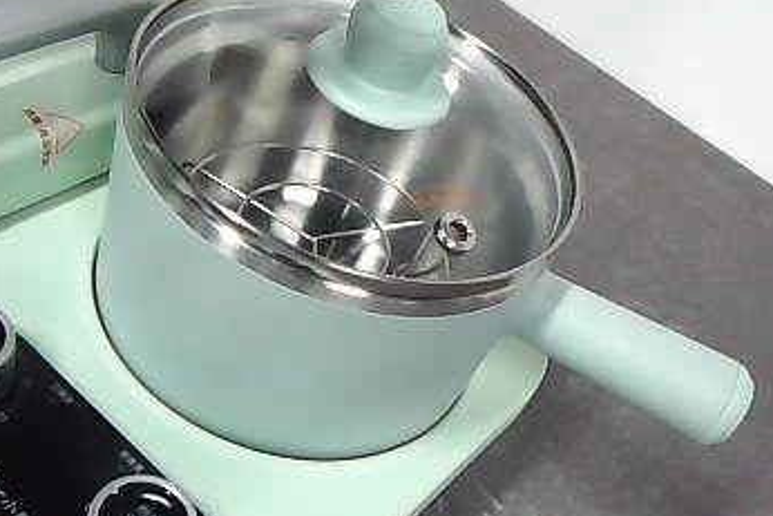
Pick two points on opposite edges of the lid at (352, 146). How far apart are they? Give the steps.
Physical span ≈ 15.4 cm
Opposite edges: (126, 116), (576, 176)
Apparent span = √((576 - 126)² + (176 - 116)²) = 454 px
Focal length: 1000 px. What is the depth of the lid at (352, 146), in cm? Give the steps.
Distance from the camera = focal length · physical span / apparent span = 1000 · 15.4 / 454 = 33.9 cm
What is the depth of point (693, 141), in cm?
68.4
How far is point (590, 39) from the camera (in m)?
0.718
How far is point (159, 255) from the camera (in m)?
0.311
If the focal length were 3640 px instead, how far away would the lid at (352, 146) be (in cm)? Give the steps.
Distance from the camera = focal length · physical span / apparent span = 3640 · 15.4 / 454 = 123.5 cm
